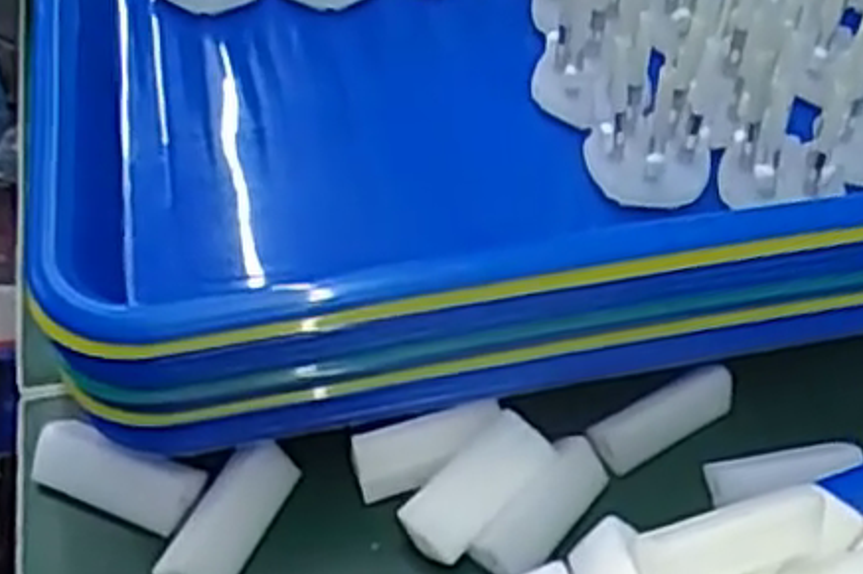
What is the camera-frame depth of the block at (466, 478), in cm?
33.9
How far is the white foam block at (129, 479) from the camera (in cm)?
33.8
